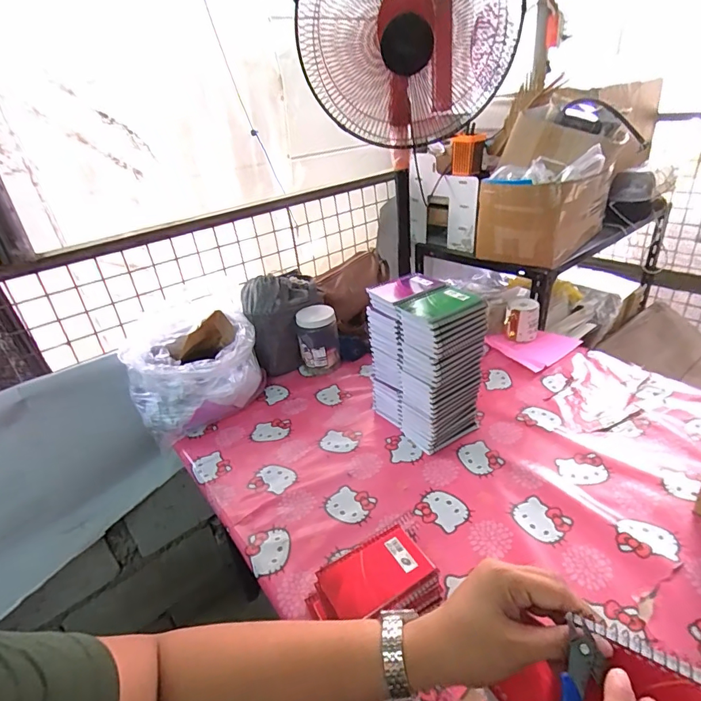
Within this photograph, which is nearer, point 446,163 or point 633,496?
point 633,496

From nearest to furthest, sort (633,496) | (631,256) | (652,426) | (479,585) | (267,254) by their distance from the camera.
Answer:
(479,585), (633,496), (652,426), (267,254), (631,256)

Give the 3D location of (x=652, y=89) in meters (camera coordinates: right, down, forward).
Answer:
(0.970, -0.837, 1.409)

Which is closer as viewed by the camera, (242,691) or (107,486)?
(242,691)

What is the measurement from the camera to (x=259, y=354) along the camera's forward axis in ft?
3.580

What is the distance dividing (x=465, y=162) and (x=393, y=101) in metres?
0.344

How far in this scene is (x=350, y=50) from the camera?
3.107ft

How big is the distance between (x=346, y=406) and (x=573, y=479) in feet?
1.558

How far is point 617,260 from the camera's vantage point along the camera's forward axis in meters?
1.809

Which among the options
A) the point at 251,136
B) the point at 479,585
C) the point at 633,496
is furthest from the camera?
the point at 251,136

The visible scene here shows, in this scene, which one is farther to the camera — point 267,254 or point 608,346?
point 608,346

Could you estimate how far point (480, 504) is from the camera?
2.375ft

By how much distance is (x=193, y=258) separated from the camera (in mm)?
1056

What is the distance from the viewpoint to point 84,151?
62.00 inches

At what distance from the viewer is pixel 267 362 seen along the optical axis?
3.627 ft

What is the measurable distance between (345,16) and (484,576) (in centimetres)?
102.4

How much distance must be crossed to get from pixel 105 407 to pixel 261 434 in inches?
14.24

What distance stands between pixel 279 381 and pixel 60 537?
588mm

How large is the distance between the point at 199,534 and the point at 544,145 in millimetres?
1382

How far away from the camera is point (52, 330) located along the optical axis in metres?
0.921

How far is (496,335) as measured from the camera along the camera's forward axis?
3.844ft

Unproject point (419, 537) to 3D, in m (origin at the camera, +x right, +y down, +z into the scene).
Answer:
(0.104, 0.281, 0.661)

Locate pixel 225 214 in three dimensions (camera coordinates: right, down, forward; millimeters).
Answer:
(-303, -328, 1064)
